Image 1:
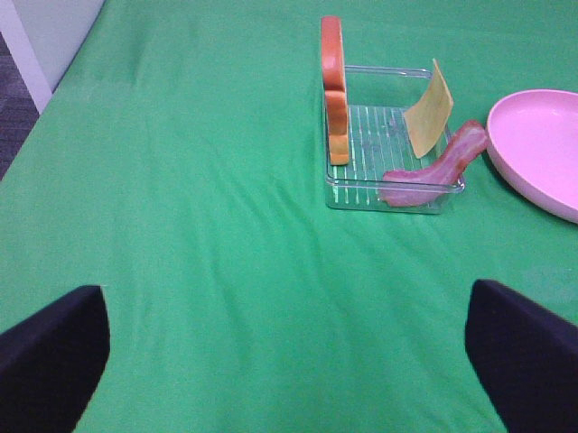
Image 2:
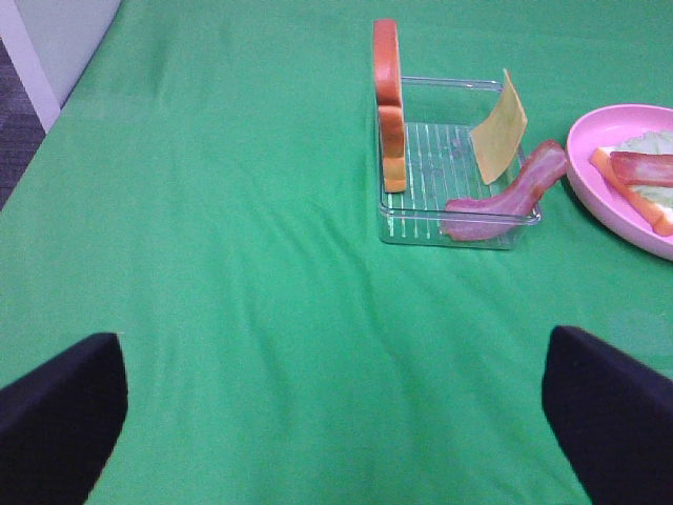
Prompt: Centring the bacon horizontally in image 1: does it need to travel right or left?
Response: left

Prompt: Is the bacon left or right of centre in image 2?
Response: right

